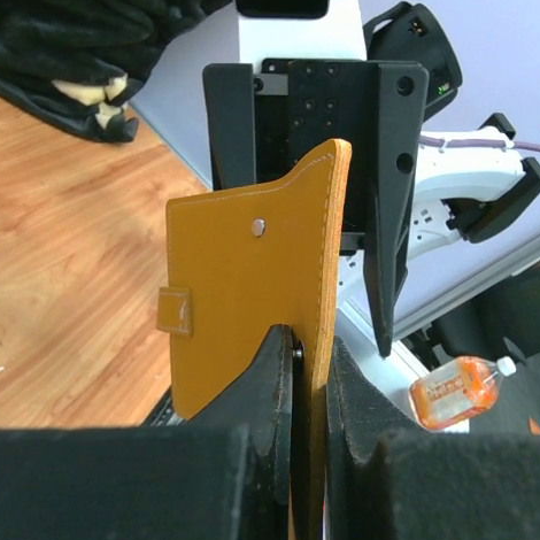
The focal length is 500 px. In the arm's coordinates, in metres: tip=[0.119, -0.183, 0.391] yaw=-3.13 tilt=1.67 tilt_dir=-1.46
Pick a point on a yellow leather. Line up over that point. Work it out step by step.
Yellow leather: at (257, 282)
Spot straight below the gripper: left of the picture
Error right in the picture ≈ -0.019 m, ignoring height (the point only appears right of the landing spot because of the viewpoint)
Error up in the picture ≈ 0.015 m
Picture right, in the arm's axes = (cos(yaw), sin(yaw)) = (cos(-3.13), sin(-3.13)) = (-1.000, -0.012)
Picture up, in the arm's axes = (-sin(yaw), cos(yaw)) = (0.012, -1.000)
Move = error right × picture right + error up × picture up = -0.019 × (-1.000, -0.012) + 0.015 × (0.012, -1.000) = (0.019, -0.015) m
Target = tip + move = (0.119, -0.183) + (0.019, -0.015) = (0.138, -0.198) m
Distance to move = √(0.019² + (-0.015)²) = 0.024 m
Lined up before the move (within 0.02 m)? 0.024 ≥ 0.02, so no
